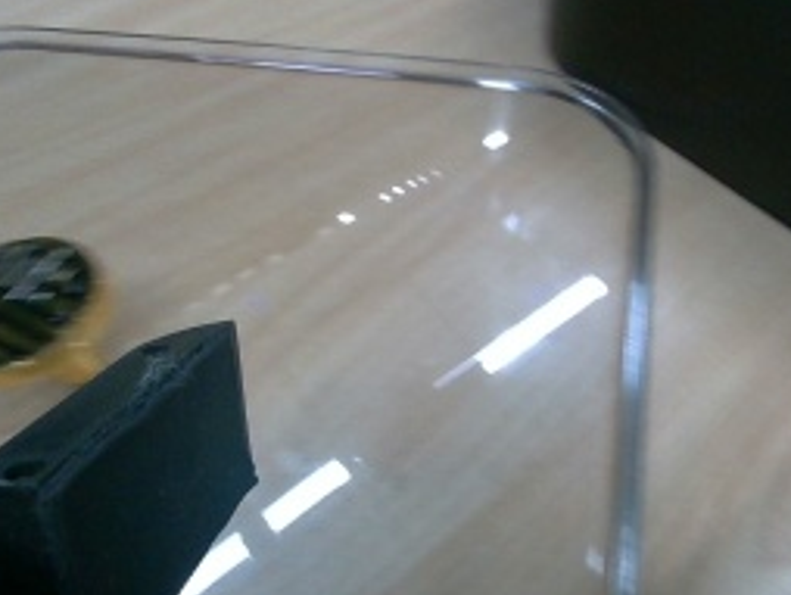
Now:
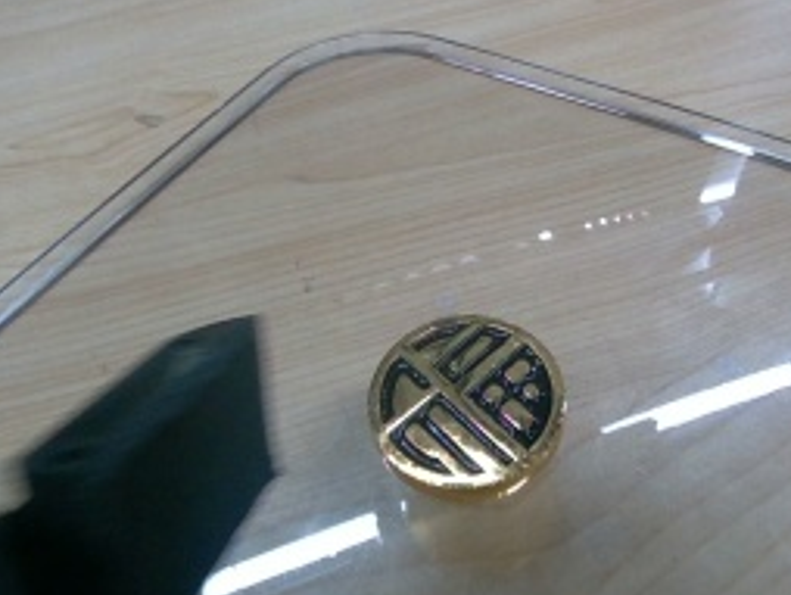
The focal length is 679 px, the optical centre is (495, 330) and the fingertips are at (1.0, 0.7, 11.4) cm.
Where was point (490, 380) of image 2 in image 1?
[34, 286]
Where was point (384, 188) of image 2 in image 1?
out of view
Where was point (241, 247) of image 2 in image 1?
out of view
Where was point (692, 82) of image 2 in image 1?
[284, 22]
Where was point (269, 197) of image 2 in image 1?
out of view
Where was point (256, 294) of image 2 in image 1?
out of view
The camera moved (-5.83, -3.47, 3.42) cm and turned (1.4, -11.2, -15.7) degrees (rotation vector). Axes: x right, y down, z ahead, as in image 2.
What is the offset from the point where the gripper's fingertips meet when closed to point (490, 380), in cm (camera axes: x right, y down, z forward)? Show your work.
Match in image 1: (34, 286)
Lens distortion: small
Without the rotation = (34, 286) rotated by (-1.4, 11.2, 15.7) degrees = (230, 212)
Shift in x = 230 - 490 = -260 px
Pixels from centre = 230 - 495 = -265 px
Depth = (focal length * move right - pixels from centre * move ahead) / shift = (679 * (-5.83) - (-265) * 3.42) / (-260) = (-3958.57 - (-906.3)) / (-260) = -3052.27 / (-260) = 11.7 cm
Right of the camera = (x - centre x) * depth / focal length = (490 - 495) * 11.7 / 679 = -0.1 cm
Down from the camera = (y - centre y) * depth / focal length = (380 - 330) * 11.7 / 679 = 0.9 cm
Offset = (right, down, depth) - fingertips = (-0.1, 0.9, 11.7) - (1.0, 0.7, 11.4) = (-1.1, 0.2, 0.3) cm
Between the fingers? yes
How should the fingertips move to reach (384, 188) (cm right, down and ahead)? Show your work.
Match in image 1: out of view, so can't triangulate
Depth: about 18.9 cm
Right of the camera = (x - centre x) * depth / focal length = (384 - 495) * 18.9 / 679 = -3.1 cm
Down from the camera = (y - centre y) * depth / focal length = (188 - 330) * 18.9 / 679 = -4.0 cm
Offset = (right, down, depth) - fingertips = (-3.1, -4.0, 18.9) - (1.0, 0.7, 11.4) = (-4.1, -4.7, 7.5) cm
Between the fingers? no
